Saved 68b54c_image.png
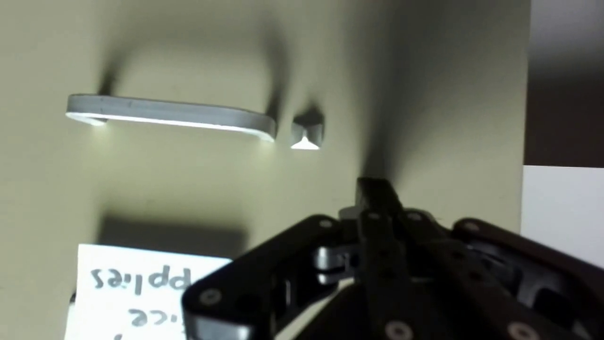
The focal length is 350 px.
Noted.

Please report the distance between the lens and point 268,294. Point 268,294 is at a depth of 9 cm.
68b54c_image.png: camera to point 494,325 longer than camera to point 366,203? No.
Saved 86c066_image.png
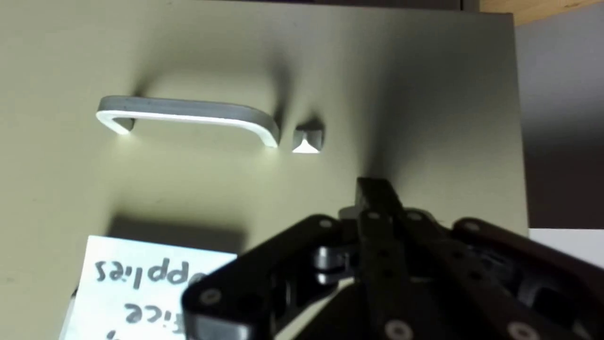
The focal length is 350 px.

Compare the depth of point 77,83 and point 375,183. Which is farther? Of point 77,83 and point 375,183, the more remote from the camera is point 77,83.
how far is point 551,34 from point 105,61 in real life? The distance from point 105,61 to point 551,34 is 107 cm.
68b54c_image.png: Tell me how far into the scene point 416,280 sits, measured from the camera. The range from the camera to point 416,280 is 10 cm.
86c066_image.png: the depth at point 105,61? Point 105,61 lies at roughly 32 cm from the camera.
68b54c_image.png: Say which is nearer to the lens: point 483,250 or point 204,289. Depth-wise, of point 483,250 and point 204,289, the nearer is point 204,289.
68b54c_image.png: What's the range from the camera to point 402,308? From the lens, point 402,308 is about 7 cm away.
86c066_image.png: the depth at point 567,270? The distance from the camera to point 567,270 comes out to 10 cm.
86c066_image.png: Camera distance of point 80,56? Looking through the camera, point 80,56 is about 32 cm away.
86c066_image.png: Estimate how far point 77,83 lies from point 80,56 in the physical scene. The real-world distance between point 80,56 and point 77,83 is approximately 3 cm.
